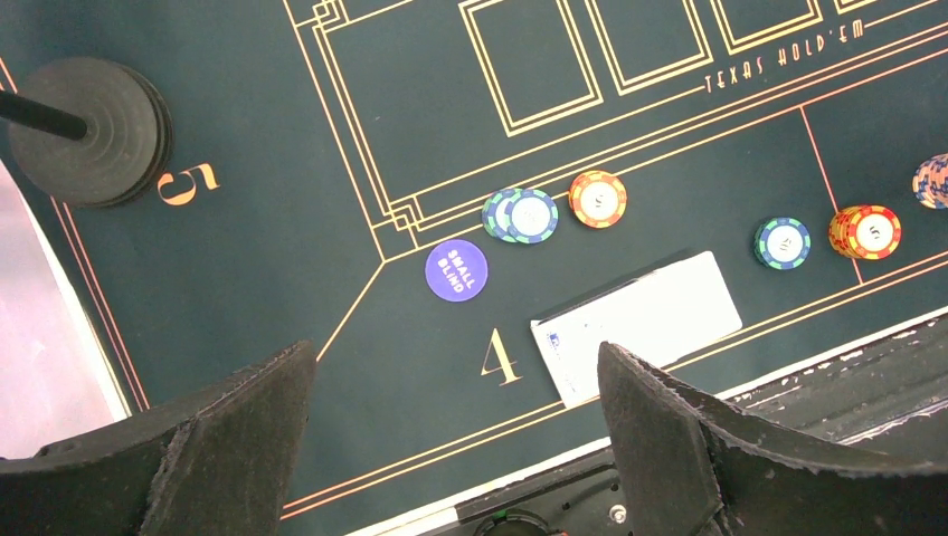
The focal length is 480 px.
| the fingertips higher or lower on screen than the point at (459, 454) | Higher |
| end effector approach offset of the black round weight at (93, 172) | 20.3 cm |
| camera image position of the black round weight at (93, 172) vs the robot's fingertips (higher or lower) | Higher |
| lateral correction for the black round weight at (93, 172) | Left |
